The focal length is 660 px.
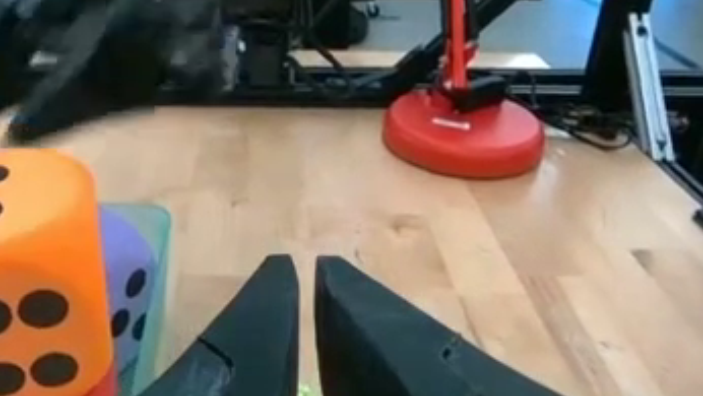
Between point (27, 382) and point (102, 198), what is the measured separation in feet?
1.035

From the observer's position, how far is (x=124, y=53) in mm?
296

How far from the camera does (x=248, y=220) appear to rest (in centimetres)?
51.1

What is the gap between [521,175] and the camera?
611mm

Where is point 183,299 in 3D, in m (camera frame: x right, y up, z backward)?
(-0.111, -0.067, -0.427)

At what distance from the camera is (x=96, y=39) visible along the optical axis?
0.933 ft

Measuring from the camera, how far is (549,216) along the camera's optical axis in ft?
1.830

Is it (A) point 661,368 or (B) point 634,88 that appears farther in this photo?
(B) point 634,88

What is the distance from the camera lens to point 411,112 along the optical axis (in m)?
0.644

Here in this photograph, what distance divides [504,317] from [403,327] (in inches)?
15.04

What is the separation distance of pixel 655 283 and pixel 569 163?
170 mm

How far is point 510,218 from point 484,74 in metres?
0.232

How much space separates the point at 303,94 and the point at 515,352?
14.58 inches

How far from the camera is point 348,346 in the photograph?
3.39 inches

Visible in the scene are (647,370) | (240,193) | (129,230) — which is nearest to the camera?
(129,230)

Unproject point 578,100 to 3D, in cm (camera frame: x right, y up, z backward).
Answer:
(23.3, 10.4, -73.5)

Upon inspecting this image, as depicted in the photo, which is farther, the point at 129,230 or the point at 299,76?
the point at 299,76

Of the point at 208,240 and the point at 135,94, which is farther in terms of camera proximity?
the point at 208,240

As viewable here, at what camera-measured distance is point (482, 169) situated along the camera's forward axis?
595 mm

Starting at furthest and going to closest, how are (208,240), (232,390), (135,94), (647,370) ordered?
(208,240) → (647,370) → (135,94) → (232,390)

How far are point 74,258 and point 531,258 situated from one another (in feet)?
1.202

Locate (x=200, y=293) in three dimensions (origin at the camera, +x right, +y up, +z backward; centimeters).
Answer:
(-10.2, -6.4, -43.5)

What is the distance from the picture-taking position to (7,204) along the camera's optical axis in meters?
0.216
